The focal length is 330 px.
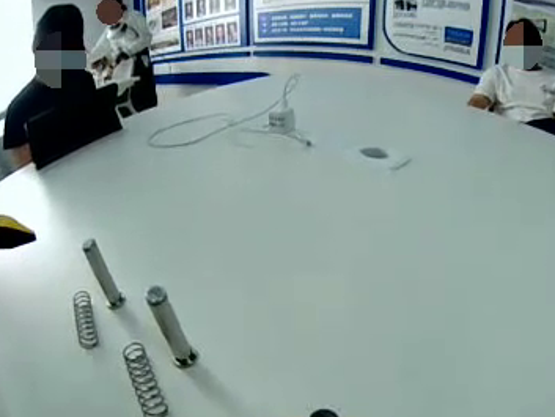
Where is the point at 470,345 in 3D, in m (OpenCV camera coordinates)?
(0.123, 0.085, 0.172)

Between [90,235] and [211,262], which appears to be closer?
[211,262]

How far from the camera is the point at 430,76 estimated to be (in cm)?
187.3

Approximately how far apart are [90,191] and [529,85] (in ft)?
5.79

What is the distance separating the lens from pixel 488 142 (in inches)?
20.49

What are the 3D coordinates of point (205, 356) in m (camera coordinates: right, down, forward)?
(-0.047, 0.089, 0.187)

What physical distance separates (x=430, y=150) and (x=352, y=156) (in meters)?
0.13

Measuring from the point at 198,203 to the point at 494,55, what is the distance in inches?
78.49

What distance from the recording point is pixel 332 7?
2.11 m

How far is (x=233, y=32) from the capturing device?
288.8 centimetres

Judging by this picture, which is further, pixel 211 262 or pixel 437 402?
pixel 211 262

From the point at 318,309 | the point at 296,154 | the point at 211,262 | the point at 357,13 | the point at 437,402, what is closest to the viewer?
the point at 437,402

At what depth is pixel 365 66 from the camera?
217.5 centimetres

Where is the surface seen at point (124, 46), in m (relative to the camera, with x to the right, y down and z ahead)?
(-1.160, -1.241, 2.078)

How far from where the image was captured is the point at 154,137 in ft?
1.98

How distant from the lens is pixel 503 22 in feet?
4.49

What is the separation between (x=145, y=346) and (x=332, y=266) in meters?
0.15

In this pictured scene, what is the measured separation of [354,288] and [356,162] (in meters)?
0.23

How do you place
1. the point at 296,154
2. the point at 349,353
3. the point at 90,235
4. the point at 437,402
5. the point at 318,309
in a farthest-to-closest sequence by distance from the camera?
the point at 296,154
the point at 90,235
the point at 318,309
the point at 349,353
the point at 437,402

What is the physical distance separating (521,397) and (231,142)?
0.49 metres

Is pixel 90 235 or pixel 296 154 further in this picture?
pixel 296 154

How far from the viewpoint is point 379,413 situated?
0.471ft

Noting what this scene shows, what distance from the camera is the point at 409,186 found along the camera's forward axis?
36.2cm
